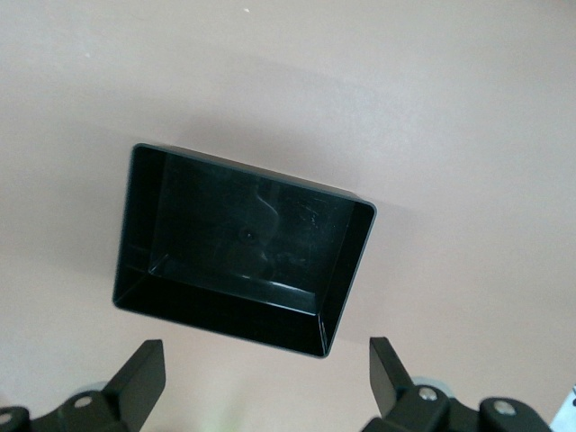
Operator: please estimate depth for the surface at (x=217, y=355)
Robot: About 63.2 centimetres
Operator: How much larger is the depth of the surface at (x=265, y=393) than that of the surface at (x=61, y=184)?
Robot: About 9.0 centimetres
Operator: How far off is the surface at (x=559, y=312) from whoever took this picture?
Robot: About 57.8 centimetres
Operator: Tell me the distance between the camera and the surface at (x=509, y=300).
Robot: About 57.6 centimetres
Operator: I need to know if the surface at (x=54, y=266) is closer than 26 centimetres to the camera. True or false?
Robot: False
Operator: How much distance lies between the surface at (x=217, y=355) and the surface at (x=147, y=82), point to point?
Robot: About 47.5 centimetres
